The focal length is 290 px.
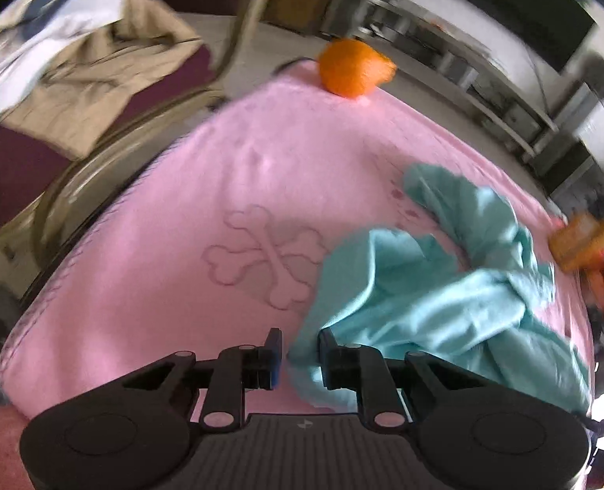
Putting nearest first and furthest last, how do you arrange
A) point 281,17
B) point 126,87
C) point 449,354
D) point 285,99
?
point 449,354, point 126,87, point 285,99, point 281,17

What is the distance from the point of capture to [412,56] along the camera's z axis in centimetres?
173.1

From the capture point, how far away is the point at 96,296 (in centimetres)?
15.3

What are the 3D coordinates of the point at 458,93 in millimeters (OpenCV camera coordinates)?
(1193, -1192, 1803)

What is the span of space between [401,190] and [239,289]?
0.212 metres

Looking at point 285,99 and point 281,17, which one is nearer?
point 285,99

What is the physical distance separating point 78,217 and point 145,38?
212 millimetres

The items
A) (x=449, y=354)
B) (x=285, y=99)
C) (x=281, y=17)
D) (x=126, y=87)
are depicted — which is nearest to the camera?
(x=449, y=354)

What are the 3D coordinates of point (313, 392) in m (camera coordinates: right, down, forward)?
(0.006, 0.079, 0.144)

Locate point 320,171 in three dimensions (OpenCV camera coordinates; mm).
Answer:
(18, -72, 281)

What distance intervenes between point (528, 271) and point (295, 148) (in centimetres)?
25.6

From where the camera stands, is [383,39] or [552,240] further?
[383,39]

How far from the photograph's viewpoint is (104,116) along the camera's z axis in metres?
0.181

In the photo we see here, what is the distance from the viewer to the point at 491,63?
1499 millimetres

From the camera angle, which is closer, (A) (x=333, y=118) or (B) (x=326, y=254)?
(B) (x=326, y=254)

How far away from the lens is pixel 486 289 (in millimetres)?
192

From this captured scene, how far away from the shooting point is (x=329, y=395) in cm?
14.2

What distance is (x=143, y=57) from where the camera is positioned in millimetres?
208

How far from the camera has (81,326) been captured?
5.46 inches

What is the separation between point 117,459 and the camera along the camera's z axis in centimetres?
3.9

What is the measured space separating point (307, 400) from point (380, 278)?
10.4 cm

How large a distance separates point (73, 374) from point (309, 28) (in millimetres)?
2326
